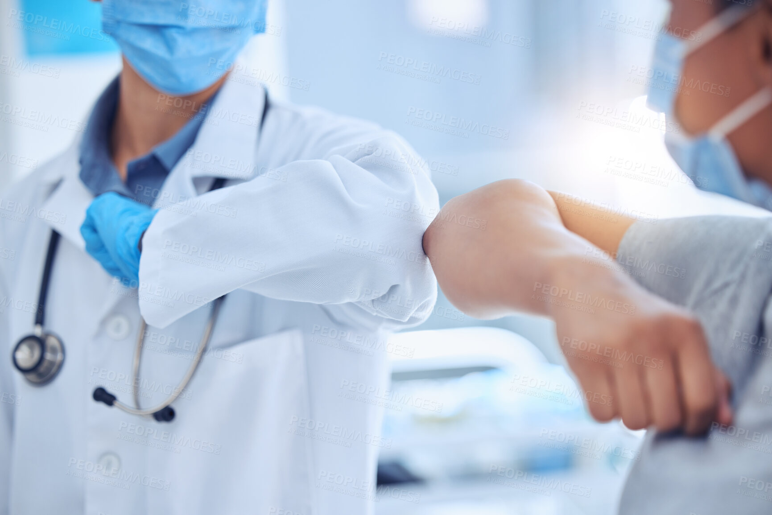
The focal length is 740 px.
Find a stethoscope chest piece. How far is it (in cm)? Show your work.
Position in the image: (39, 357)
Edges: (25, 376), (55, 336)
Apparent size = √((55 − 25)² + (376 − 336)²) = 50 px
Physical size ≈ 4.9 cm
Distance from the camera = focal length × physical size / apparent size = 740 × 4.9 / 50 = 72.5 cm
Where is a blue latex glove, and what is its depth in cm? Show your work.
Position in the image: (117, 234)
Edges: (111, 191), (123, 282)
Apparent size = √((123 − 111)² + (282 − 191)²) = 92 px
Physical size ≈ 8.2 cm
Distance from the camera = focal length × physical size / apparent size = 740 × 8.2 / 92 = 66.0 cm
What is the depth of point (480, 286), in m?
0.510
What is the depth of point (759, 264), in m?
0.430
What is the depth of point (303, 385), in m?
0.697
